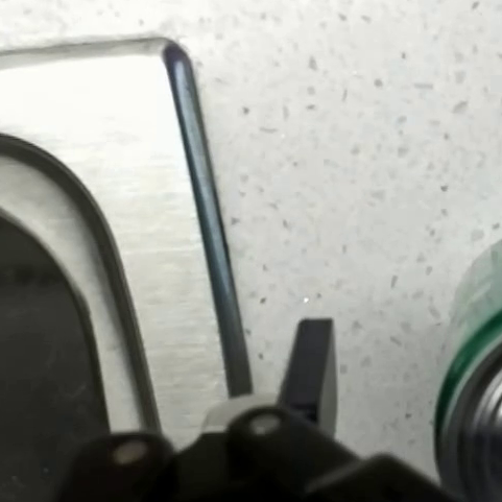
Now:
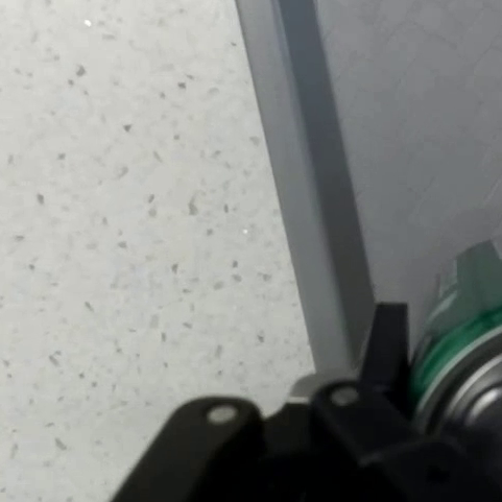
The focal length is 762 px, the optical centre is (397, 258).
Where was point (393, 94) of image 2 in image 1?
out of view
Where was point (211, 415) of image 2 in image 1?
on the gripper
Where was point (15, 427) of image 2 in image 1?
out of view
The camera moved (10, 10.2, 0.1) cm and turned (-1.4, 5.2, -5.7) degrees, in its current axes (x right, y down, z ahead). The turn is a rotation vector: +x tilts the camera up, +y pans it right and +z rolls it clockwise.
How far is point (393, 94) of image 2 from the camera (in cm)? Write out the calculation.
Same point in image 1: out of view, so can't triangulate
Estimated depth ≈ 22.8 cm
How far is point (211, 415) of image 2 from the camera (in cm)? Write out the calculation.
Same point in image 1: it moves with the camera, so can't triangulate
Estimated depth ≈ 11.9 cm
